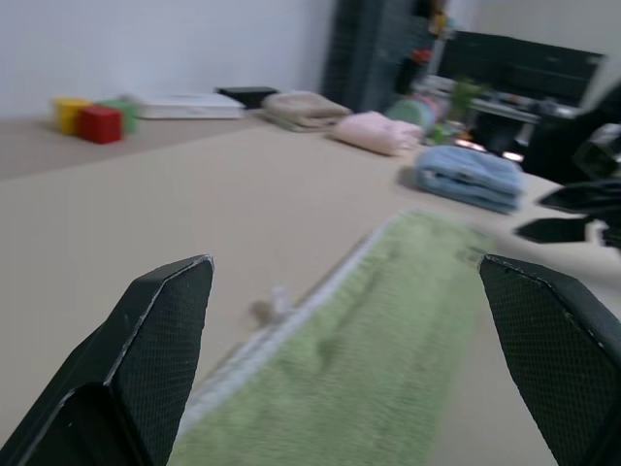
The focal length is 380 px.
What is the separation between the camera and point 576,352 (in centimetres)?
6.5

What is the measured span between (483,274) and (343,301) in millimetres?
180

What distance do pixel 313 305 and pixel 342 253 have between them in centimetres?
8.6

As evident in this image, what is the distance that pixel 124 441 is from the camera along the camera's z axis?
0.198 feet

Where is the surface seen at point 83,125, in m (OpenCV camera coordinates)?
(-0.292, -0.142, 0.490)

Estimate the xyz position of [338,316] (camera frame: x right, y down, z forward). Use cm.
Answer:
(1.9, 5.5, 25.8)

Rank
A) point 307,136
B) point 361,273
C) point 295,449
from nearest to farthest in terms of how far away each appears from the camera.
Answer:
point 295,449 → point 361,273 → point 307,136

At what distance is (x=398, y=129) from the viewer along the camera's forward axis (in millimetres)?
724

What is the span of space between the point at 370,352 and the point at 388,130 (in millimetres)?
561

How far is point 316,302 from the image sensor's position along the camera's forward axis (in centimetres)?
26.7

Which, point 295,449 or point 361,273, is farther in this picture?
point 361,273

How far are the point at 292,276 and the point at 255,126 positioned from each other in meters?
0.506

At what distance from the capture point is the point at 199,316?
92mm

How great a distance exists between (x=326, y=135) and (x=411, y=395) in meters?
0.631

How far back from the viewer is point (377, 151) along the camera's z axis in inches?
28.30

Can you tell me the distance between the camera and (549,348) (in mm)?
72

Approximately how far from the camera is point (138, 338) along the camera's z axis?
0.063 m

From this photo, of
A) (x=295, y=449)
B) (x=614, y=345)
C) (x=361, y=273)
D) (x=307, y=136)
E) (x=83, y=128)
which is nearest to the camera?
(x=614, y=345)

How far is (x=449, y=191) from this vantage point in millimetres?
547

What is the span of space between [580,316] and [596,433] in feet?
0.061

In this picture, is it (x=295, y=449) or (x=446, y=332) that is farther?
(x=446, y=332)

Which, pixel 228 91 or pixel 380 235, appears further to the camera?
pixel 228 91

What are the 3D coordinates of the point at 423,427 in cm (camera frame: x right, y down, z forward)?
(5.8, 9.9, 19.5)
